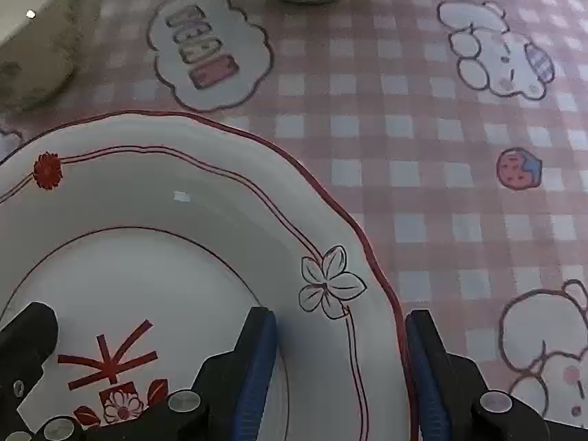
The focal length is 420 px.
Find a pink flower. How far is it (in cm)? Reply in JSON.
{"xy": [331, 284], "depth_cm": 11.3}
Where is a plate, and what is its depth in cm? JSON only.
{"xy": [152, 228], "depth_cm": 13.5}
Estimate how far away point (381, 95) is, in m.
0.19
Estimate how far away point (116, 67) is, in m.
0.19
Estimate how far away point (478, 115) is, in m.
0.19
